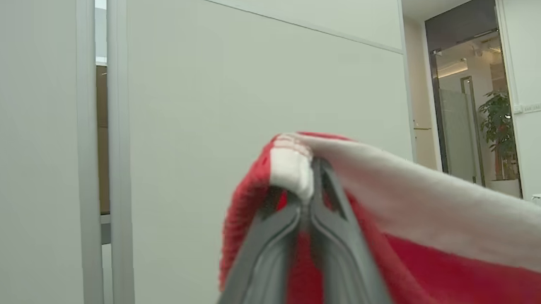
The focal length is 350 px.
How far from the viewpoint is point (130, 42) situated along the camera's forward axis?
0.72 metres

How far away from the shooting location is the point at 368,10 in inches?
45.02

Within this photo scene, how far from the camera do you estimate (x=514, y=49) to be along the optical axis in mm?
3224

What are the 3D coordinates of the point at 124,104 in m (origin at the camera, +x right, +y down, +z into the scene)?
(-0.286, -0.095, 0.699)

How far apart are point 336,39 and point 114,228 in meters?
0.79

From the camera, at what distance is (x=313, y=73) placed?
98.4 centimetres

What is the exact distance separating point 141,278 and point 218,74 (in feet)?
1.53

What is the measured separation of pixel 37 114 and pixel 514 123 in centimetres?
383.5

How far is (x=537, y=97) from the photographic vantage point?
3.09 m

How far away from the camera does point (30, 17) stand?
2.056ft

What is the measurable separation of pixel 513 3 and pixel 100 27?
12.763ft

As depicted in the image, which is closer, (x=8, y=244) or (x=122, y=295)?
(x=8, y=244)

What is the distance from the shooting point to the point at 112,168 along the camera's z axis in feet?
2.23

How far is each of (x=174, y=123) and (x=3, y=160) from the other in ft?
0.98

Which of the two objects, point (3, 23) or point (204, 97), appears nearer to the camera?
point (3, 23)

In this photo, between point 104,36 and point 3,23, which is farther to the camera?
point 104,36

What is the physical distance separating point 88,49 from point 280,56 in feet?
1.49

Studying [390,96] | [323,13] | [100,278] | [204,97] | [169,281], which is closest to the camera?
[100,278]

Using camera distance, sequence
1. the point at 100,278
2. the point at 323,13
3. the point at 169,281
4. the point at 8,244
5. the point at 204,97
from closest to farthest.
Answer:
the point at 8,244 < the point at 100,278 < the point at 169,281 < the point at 204,97 < the point at 323,13

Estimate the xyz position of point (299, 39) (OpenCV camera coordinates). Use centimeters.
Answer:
(8.3, -31.6, 96.4)

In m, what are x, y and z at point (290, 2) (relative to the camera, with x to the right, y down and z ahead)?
(0.057, -0.418, 0.957)

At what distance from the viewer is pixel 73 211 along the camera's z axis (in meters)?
0.65

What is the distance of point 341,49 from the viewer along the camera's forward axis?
1051 mm
